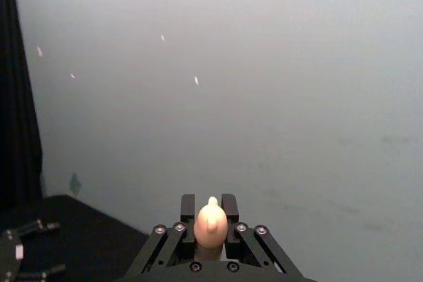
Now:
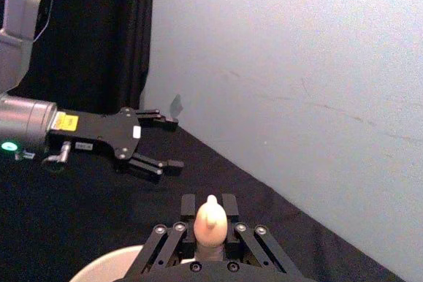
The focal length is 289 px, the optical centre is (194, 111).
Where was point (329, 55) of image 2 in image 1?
[175, 131]
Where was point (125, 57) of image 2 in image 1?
[13, 146]
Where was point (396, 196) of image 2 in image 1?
hidden
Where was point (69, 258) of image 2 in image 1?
out of view
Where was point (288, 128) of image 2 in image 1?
[164, 189]
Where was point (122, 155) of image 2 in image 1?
out of view
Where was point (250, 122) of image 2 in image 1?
[137, 188]
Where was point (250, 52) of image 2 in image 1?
[122, 131]
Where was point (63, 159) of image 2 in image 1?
out of view
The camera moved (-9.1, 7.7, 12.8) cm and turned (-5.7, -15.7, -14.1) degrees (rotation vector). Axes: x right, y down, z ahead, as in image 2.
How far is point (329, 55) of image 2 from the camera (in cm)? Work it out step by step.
Match in image 1: (175, 131)
Lens distortion: small
Without the rotation = (175, 131) rotated by (5.7, 15.7, 14.1) degrees = (253, 107)
Shift in x = 253 − 329 = -76 px
Pixels from centre = 253 − 194 = 59 px
Depth = (focal length × move right − pixels from centre × move ahead) / shift = (289 × (-9.1) − 59 × 12.8) / (-76) = (-2629.9 − 755.2) / (-76) = -3385.1 / (-76) = 44.5 cm
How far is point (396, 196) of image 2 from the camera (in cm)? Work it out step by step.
Match in image 1: hidden, so can't triangulate
Depth ≈ 37.0 cm
